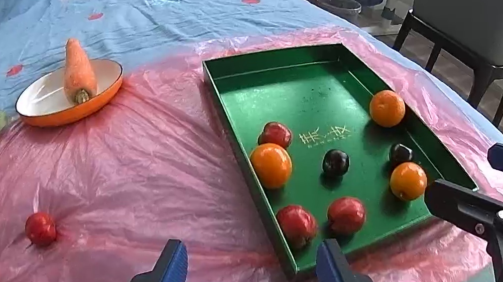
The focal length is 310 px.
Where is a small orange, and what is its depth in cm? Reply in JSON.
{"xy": [271, 161], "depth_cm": 27.5}
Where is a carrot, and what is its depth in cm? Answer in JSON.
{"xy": [78, 72], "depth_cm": 36.3}
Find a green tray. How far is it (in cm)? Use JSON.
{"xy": [318, 90], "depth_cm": 40.0}
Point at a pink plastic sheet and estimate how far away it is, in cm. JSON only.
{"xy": [134, 176], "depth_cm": 29.1}
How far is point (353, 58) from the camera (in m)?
0.416
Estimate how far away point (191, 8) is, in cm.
61.0
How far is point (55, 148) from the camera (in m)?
0.318
